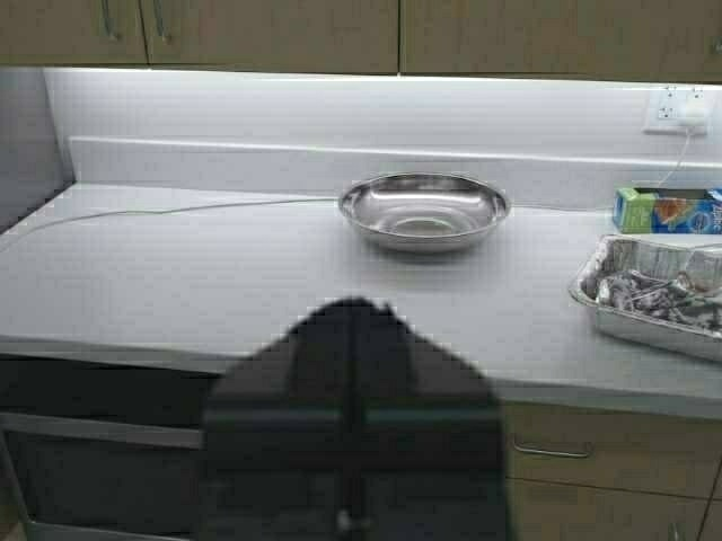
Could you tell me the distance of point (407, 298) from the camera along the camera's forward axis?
103.7 centimetres

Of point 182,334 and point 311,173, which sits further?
point 311,173

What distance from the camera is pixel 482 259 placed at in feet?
3.74

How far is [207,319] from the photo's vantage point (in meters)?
0.99

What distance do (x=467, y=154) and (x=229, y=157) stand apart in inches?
16.61

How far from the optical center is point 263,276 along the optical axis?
1.10m

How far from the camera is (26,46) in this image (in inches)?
40.14

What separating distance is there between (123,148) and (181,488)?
0.62 meters

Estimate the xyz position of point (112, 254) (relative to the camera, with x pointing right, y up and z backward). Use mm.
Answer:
(-394, 63, -1173)

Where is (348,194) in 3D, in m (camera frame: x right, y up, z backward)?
(-0.030, 0.163, -1.225)

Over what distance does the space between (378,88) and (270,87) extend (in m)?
0.18

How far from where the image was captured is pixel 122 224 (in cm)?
127.1

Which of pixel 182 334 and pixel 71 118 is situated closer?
pixel 182 334

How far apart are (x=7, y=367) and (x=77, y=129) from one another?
0.50 meters

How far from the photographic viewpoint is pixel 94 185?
1.43m

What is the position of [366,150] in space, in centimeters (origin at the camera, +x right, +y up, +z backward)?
(-0.1, 25.0, -130.9)

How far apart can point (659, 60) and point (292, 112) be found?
2.030 ft

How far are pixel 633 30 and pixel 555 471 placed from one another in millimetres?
543

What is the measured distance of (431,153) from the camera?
4.252ft

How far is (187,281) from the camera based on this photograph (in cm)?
109.0
